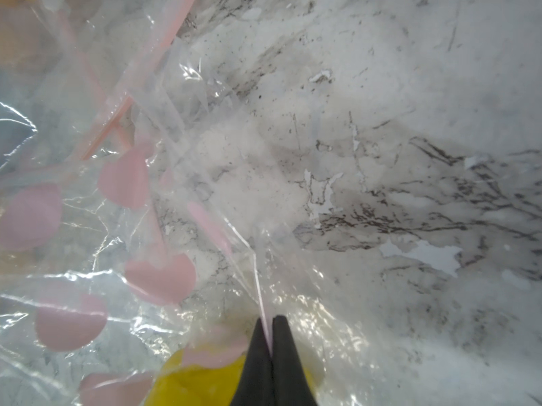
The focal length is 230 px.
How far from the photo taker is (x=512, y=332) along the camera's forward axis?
0.099 metres

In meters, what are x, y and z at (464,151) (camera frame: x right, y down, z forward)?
(0.087, -0.022, 0.105)

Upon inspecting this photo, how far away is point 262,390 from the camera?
61mm

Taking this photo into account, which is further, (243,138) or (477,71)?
(243,138)

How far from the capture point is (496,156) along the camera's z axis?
10.1 cm

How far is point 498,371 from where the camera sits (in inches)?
3.96

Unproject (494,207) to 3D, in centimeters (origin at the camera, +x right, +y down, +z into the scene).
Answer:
(9.7, 0.2, 10.1)

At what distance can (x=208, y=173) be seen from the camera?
0.153m

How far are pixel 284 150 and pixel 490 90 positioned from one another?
96 mm

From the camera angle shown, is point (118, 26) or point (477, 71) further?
point (118, 26)

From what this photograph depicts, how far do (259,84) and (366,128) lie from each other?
0.068 meters

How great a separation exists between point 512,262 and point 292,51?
5.65 inches

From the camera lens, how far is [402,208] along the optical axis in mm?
114

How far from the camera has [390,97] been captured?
0.379 ft

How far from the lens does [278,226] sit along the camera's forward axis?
136mm

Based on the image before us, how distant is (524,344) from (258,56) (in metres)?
0.186
